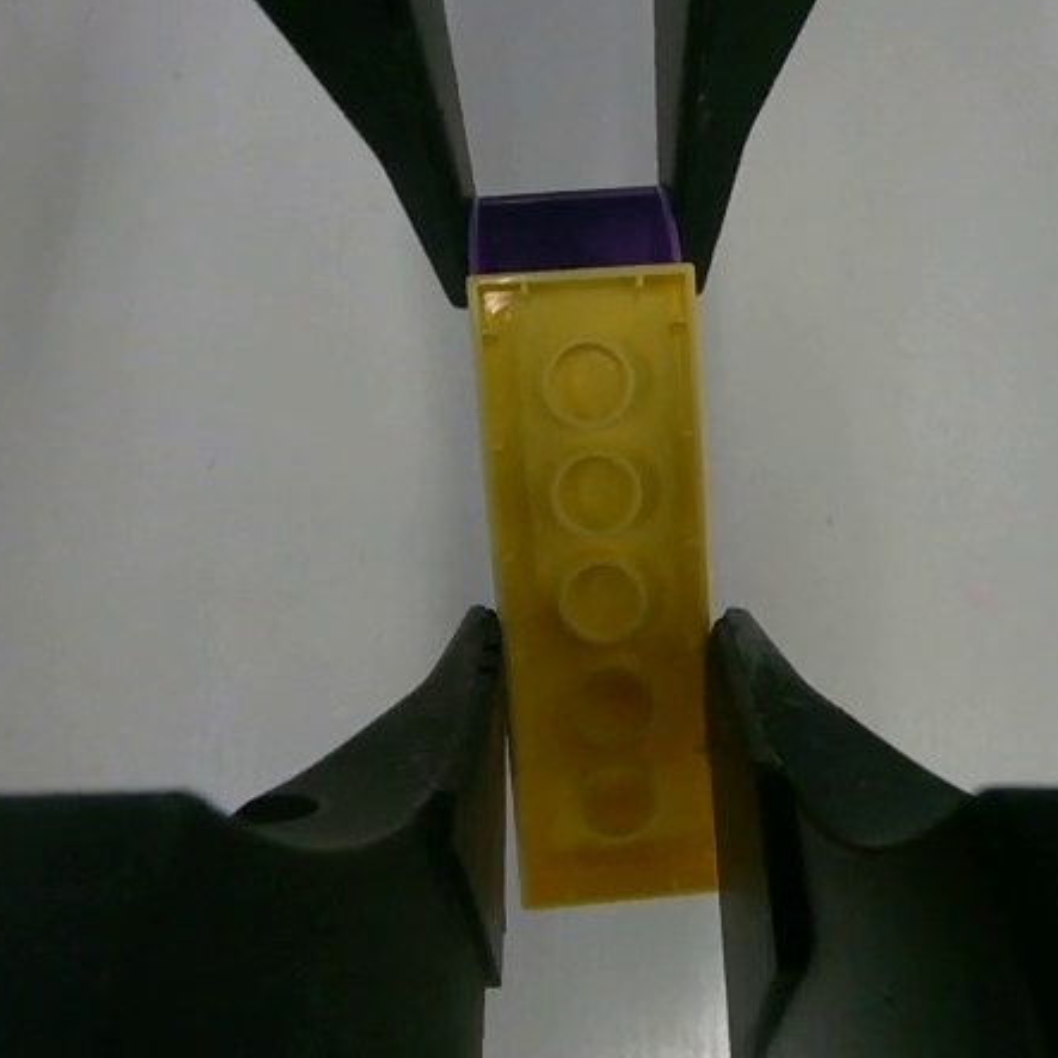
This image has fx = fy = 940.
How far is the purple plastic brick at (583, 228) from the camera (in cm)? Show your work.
True size ≈ 3.2 cm
Opposite edges: (472, 236), (674, 223)
Size in pixels = sqrt((674 - 472)^2 + (236 - 223)^2) = 202 px
Distance from the camera = focal length * true size / size in pixels = 940 * 3.2 / 202 = 14.9 cm
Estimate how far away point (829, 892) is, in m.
0.068
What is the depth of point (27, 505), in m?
0.267
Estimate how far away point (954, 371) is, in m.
0.271
